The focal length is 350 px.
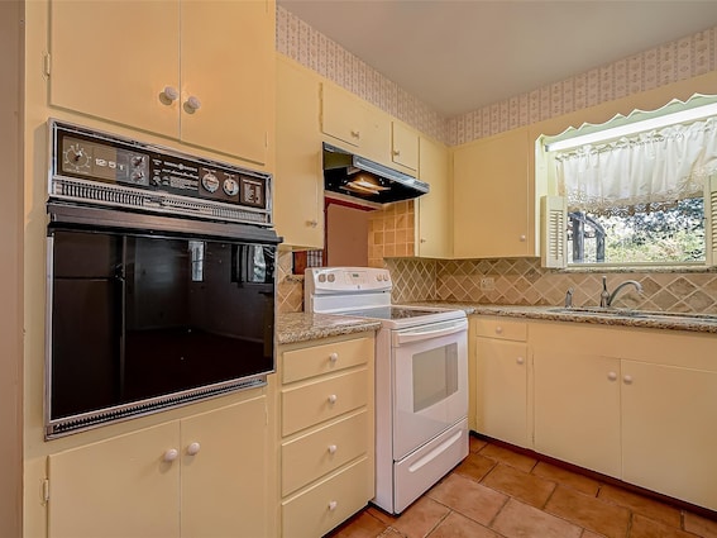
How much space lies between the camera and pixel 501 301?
2961 mm

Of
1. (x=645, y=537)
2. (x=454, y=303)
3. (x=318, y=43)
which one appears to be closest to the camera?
(x=645, y=537)

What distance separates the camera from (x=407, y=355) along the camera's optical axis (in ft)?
5.75

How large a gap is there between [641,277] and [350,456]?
7.24ft

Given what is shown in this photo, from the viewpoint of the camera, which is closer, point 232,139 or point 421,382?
point 232,139

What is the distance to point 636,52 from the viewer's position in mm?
2332

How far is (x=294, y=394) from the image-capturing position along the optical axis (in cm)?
138

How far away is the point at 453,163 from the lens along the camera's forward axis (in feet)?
9.69

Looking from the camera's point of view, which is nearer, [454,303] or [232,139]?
[232,139]

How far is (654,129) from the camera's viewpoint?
2372 millimetres

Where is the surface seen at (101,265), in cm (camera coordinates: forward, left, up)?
(87, 66, 1)

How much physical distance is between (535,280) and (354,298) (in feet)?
4.94

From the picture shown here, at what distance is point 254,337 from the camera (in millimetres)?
1213

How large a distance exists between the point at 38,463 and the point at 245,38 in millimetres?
1409

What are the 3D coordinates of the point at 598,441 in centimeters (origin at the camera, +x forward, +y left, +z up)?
(202, -133, -96)

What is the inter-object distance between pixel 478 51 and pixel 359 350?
6.66 feet

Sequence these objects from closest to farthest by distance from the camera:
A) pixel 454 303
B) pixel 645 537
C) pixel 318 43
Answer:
pixel 645 537
pixel 318 43
pixel 454 303

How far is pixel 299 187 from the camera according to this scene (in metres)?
1.76

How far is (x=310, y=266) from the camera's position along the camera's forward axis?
220cm

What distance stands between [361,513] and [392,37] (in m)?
2.64

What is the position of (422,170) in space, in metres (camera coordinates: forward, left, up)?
(2.63, -0.47, 0.73)

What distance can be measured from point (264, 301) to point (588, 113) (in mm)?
2504

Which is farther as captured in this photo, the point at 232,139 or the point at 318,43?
the point at 318,43
